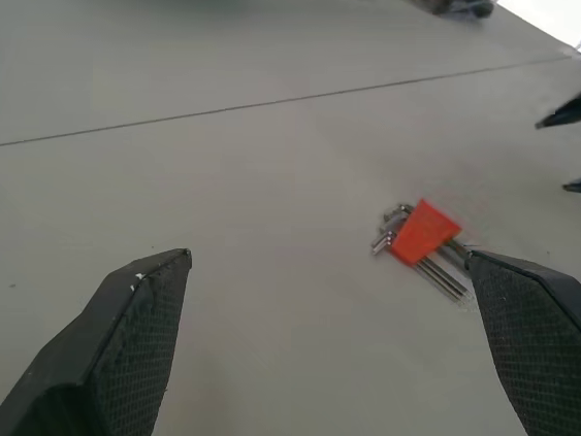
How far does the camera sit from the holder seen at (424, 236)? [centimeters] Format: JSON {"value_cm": 22}
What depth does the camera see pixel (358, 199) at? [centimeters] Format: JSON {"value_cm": 24}
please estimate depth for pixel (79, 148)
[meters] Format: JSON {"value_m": 0.20}
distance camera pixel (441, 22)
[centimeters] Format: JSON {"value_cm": 53}
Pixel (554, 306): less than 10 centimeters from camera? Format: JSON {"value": true}
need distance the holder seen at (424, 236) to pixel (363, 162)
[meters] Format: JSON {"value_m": 0.07}
